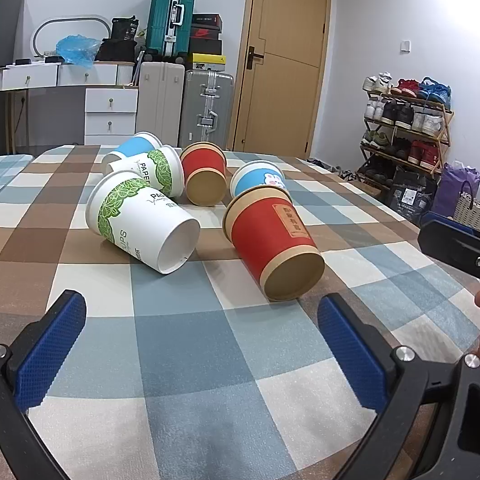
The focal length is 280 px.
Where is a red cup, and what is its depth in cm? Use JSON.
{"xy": [274, 244], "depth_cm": 22.8}
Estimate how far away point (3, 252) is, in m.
0.249
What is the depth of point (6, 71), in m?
1.476
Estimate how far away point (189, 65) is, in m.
1.899
